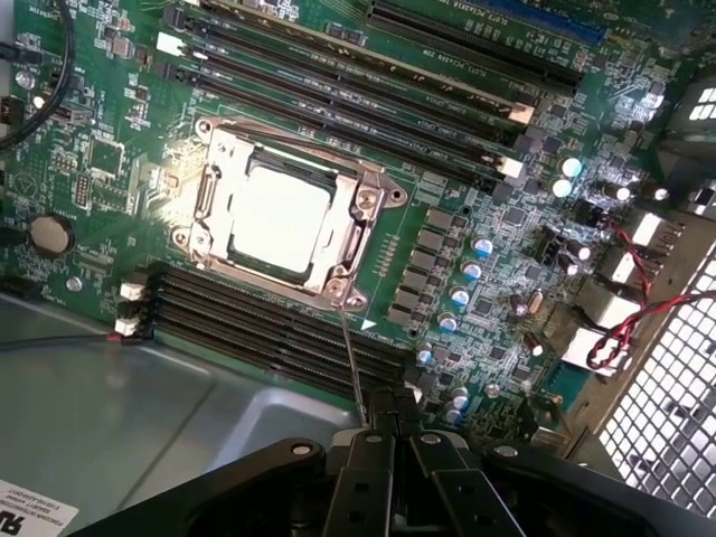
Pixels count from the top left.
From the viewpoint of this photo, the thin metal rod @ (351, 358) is 227 millimetres away.
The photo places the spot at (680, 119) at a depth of 175 millimetres.
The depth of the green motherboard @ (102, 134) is 210 millimetres.
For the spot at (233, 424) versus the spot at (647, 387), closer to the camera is the spot at (647, 387).
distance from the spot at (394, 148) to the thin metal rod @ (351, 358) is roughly 106 millimetres
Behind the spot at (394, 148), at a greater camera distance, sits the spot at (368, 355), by 36 millimetres.
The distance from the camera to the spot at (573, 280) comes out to 207 millimetres.
